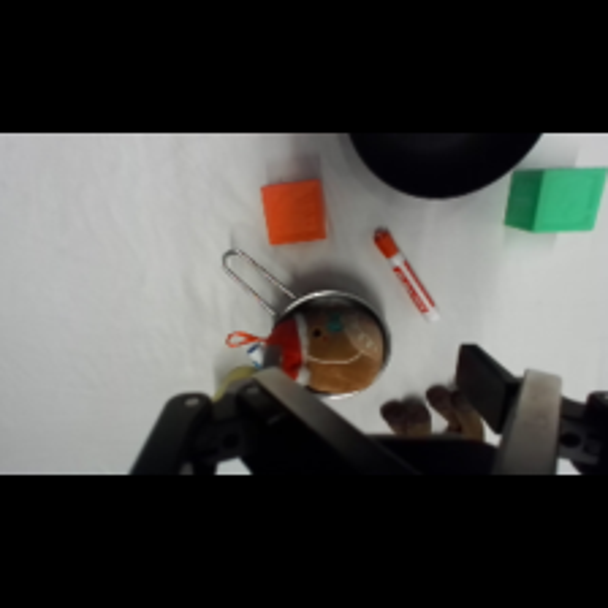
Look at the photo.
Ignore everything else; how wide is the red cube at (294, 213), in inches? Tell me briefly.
The red cube at (294, 213) measures 2 inches across.
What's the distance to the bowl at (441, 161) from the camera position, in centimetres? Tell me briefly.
Looking through the camera, the bowl at (441, 161) is about 32 centimetres away.
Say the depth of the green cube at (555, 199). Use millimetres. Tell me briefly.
The z-distance from the camera to the green cube at (555, 199) is 287 millimetres.
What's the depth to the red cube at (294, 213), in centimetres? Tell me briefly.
In camera coordinates, the red cube at (294, 213) has a depth of 31 centimetres.
